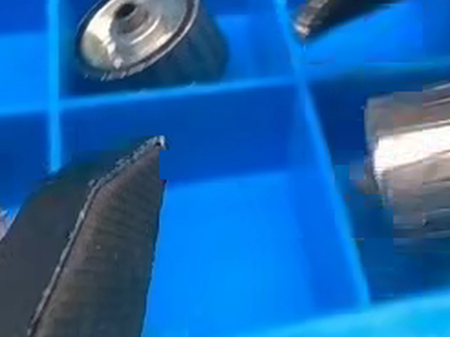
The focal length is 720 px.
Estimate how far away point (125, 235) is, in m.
0.082
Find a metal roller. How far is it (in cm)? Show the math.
Location: (149, 35)
Edge pixels: (77, 40), (215, 24)
Size in the image = sqrt((215 - 77)^2 + (40 - 24)^2) = 139 px
Physical size ≈ 3.5 cm
Depth = focal length * physical size / size in the image = 720 * 3.5 / 139 = 18.1 cm
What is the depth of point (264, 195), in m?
0.179
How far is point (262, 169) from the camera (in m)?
0.180
